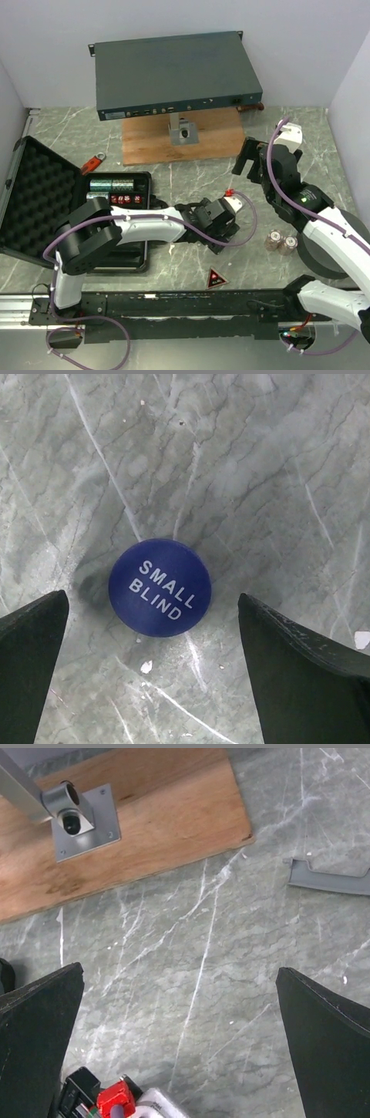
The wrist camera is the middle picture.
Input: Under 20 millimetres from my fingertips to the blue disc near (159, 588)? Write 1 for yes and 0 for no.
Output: 1
